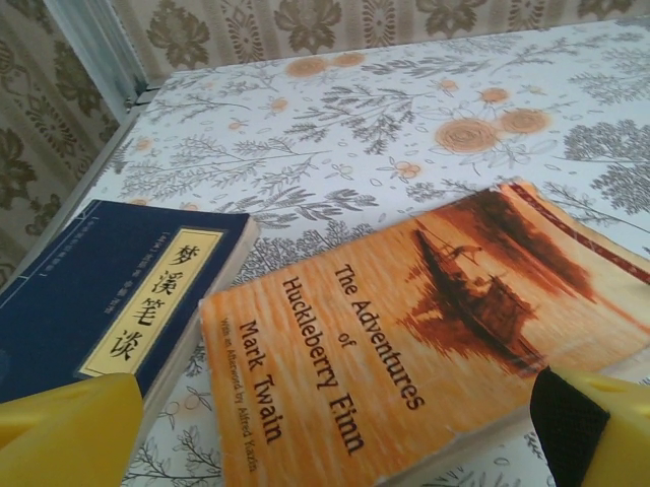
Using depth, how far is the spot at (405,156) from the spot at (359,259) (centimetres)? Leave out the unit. 10.8
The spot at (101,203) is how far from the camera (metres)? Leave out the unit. 0.264
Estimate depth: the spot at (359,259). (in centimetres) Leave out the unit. 18.5
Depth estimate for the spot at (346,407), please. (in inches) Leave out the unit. 5.3
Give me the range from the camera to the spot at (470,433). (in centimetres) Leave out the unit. 12.0
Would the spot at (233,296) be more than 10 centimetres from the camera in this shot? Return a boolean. true
